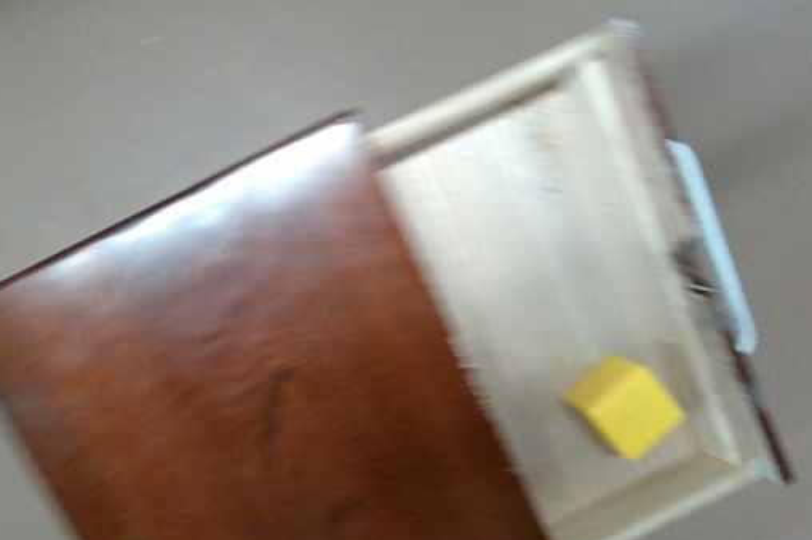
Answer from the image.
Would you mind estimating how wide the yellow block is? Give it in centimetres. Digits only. 6.5
